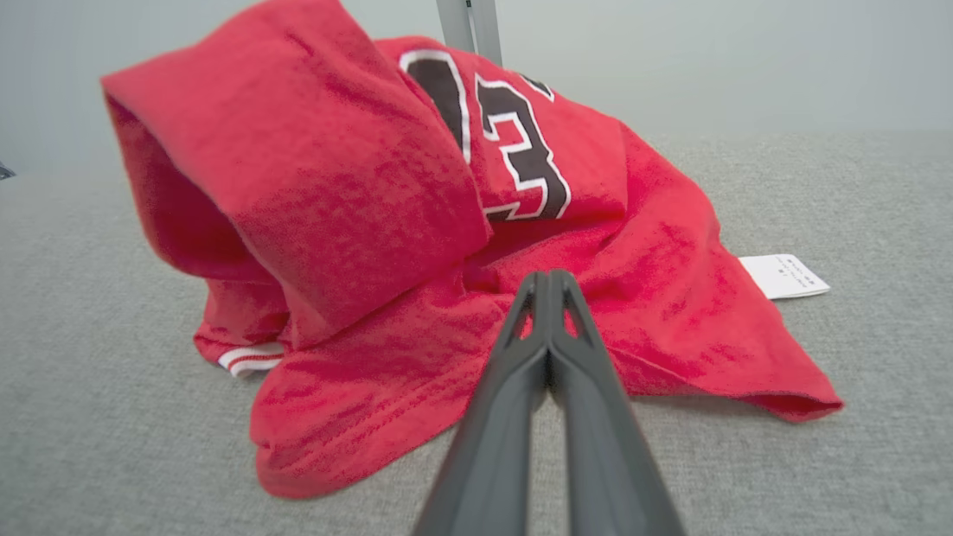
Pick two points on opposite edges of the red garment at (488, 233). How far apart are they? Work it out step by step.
Actual span ≈ 23.8 cm
Endpoints: (216, 361), (659, 154)
Span in the image = √((659 - 216)² + (361 - 154)²) = 489 px
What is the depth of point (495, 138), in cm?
16.9
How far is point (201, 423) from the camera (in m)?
0.167
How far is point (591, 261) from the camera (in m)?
0.185
